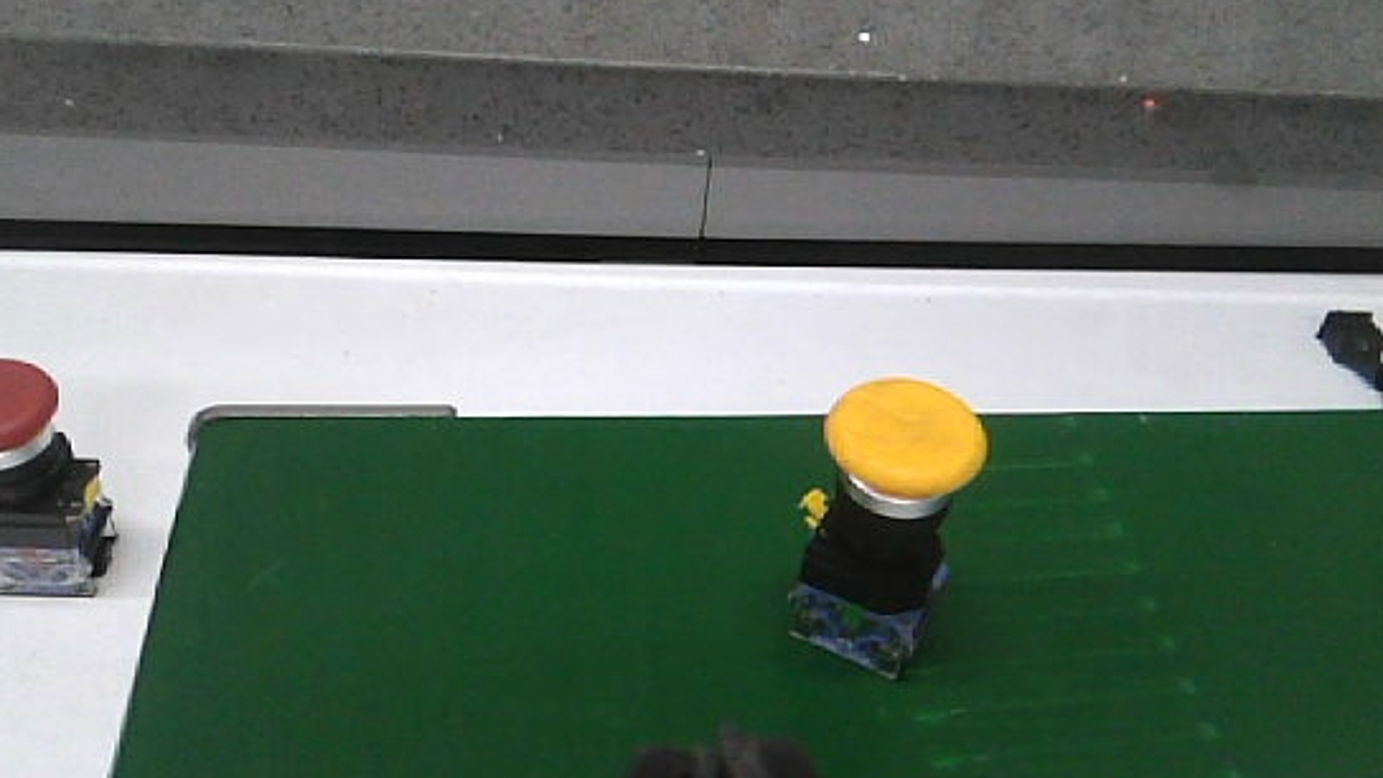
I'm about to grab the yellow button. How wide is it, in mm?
38 millimetres
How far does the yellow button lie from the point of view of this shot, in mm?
302 millimetres
